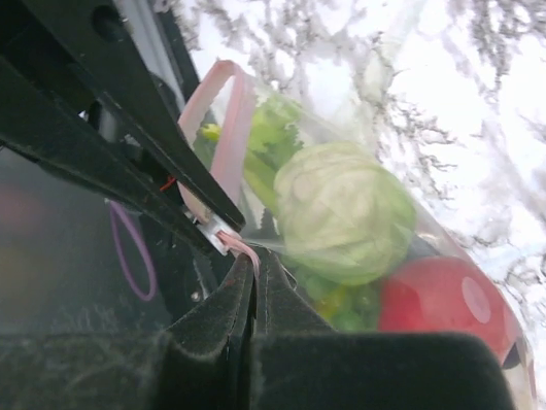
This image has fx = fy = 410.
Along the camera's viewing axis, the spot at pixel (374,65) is 436 millimetres out.
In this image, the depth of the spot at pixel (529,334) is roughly 341 millimetres.
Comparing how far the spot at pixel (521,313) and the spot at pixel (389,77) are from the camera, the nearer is the spot at pixel (521,313).
